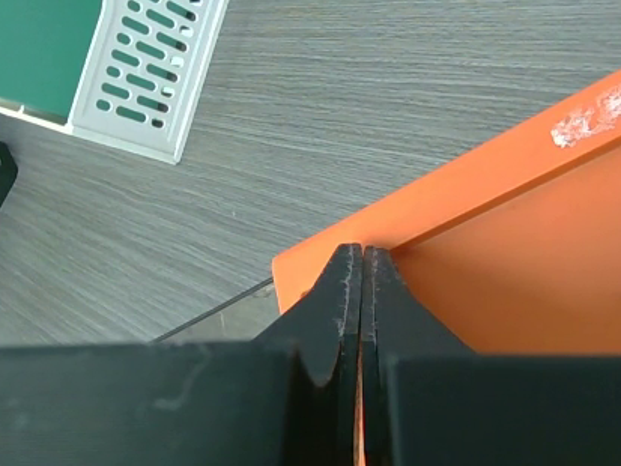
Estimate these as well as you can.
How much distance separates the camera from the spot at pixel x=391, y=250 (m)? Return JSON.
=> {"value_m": 0.153}
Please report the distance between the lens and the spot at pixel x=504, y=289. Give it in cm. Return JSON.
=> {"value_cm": 13.5}
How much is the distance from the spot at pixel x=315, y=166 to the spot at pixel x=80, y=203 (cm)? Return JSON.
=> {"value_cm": 25.6}
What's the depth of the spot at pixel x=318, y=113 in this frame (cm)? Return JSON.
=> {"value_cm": 36.1}
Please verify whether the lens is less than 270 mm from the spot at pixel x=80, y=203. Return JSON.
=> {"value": false}
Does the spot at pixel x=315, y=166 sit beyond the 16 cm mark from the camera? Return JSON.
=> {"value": true}
